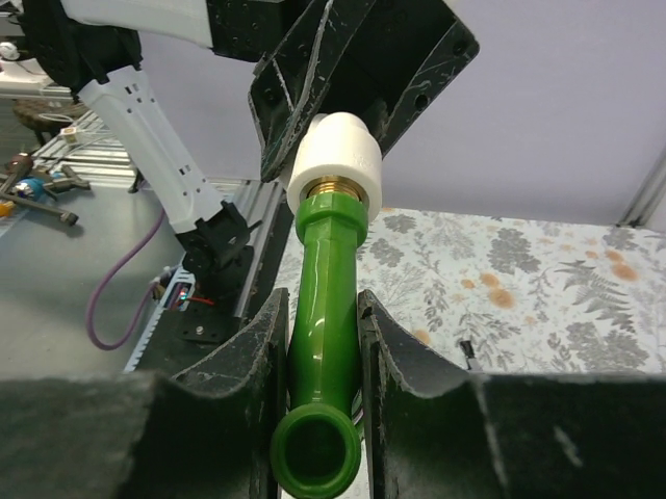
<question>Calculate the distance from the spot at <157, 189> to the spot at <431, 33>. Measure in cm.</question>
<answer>38.6 cm</answer>
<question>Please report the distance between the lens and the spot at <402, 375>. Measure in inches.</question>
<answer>2.9 in</answer>
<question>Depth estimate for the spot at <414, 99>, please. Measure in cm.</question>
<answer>20.8 cm</answer>
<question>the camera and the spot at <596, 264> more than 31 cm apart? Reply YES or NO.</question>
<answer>YES</answer>
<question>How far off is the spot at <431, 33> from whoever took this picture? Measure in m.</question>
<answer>0.210 m</answer>
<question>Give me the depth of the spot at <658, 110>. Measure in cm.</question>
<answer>69.3 cm</answer>
